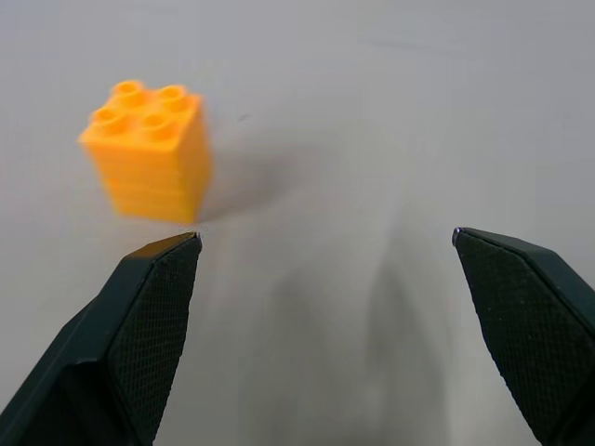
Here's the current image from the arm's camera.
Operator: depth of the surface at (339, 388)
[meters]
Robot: 0.109 meters
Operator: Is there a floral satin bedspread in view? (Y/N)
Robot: N
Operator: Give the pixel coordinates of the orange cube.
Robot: (148, 148)
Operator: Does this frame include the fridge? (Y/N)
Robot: N
